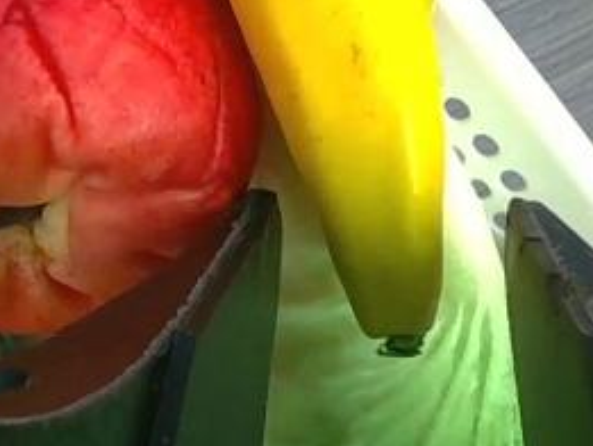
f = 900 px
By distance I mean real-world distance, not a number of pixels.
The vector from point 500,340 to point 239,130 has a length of 7.9 cm.
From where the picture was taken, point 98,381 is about 7.9 cm away.
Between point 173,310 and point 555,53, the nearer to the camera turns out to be point 173,310.
